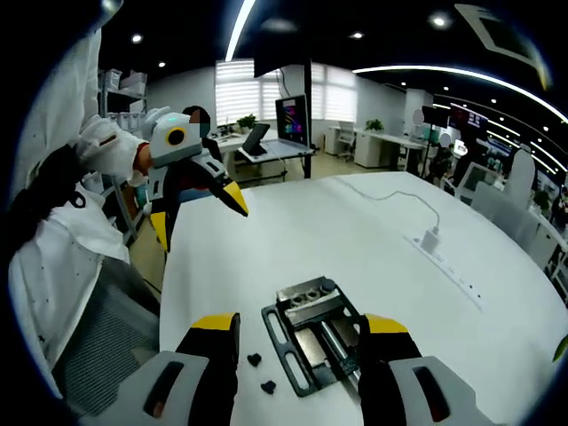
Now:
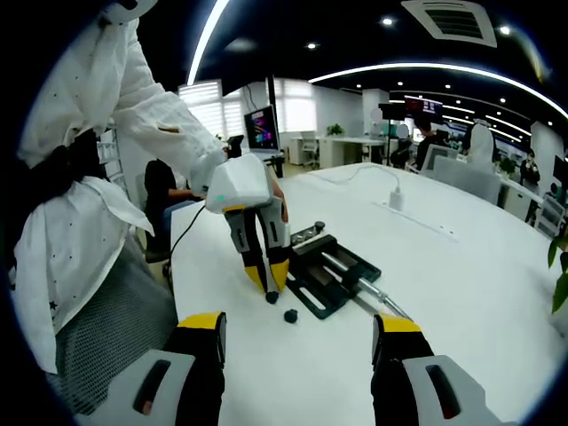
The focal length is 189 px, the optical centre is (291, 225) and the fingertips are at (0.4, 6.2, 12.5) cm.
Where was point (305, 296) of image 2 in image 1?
[289, 368]
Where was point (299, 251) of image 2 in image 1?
[293, 317]
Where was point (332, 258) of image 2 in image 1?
[331, 333]
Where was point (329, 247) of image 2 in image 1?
[332, 315]
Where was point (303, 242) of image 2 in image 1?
[301, 306]
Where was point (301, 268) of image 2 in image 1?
[292, 335]
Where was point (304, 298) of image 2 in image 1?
[288, 369]
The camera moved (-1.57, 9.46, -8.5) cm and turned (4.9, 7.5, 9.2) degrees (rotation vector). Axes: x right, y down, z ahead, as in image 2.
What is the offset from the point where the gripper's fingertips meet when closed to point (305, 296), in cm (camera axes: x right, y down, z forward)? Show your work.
In image 1: (289, 368)
Lens distortion: too large to triangulate
Depth by eye ≈ 25.9 cm
Right of the camera ≈ 2.0 cm
Down from the camera ≈ 10.3 cm
From the fingertips = (right, down, depth) − fingertips = (2.0, 10.3, 25.9) − (0.4, 6.2, 12.5) = (1.6, 4.1, 13.4) cm
Between the fingers? no
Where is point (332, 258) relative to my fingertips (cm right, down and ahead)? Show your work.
In image 1: (331, 333)
Lens distortion: too large to triangulate
Depth by eye ≈ 28.1 cm
Right of the camera = (x − centre x) × depth ÷ focal length = (332 − 291) × 28.1 ÷ 189 = 6.1 cm
Down from the camera = (y − centre y) × depth ÷ focal length = (258 − 225) × 28.1 ÷ 189 = 4.9 cm
From the fingertips = (right, down, depth) − fingertips = (6.1, 4.9, 28.1) − (0.4, 6.2, 12.5) = (5.7, -1.3, 15.6) cm
Between the fingers? no
